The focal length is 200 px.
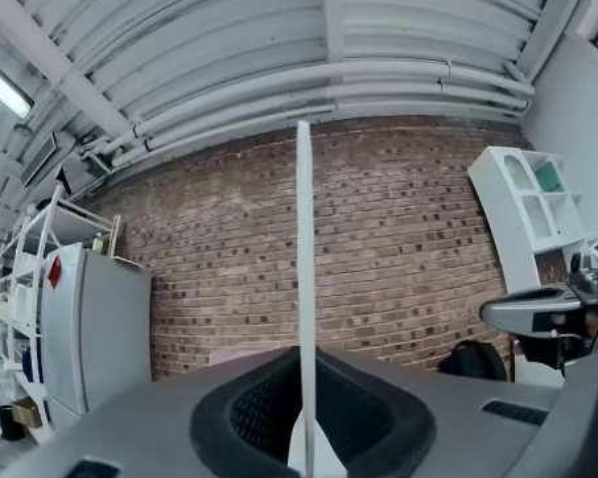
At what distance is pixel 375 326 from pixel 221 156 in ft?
5.412

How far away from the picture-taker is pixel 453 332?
2.802ft

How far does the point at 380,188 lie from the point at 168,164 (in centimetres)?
184.3

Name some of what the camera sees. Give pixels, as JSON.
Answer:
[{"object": "notebook", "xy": [304, 291]}]

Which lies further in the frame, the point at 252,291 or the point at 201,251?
the point at 201,251

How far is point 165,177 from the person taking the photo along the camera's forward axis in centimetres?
157.9

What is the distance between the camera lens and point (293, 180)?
1315 mm

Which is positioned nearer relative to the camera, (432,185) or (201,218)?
(432,185)

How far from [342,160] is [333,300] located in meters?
0.926

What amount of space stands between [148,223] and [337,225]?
59.55 inches

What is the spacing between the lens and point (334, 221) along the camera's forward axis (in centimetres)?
117.3

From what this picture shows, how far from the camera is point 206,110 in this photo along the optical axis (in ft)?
4.181

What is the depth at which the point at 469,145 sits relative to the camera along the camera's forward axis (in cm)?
119.4

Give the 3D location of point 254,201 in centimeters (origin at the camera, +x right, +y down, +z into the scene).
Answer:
(-30.2, -25.5, 131.2)

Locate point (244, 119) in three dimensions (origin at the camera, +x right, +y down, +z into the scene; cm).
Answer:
(-40.7, -90.2, 135.4)

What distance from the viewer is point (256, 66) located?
4.265 feet

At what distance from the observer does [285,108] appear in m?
1.323

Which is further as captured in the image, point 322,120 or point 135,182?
point 135,182
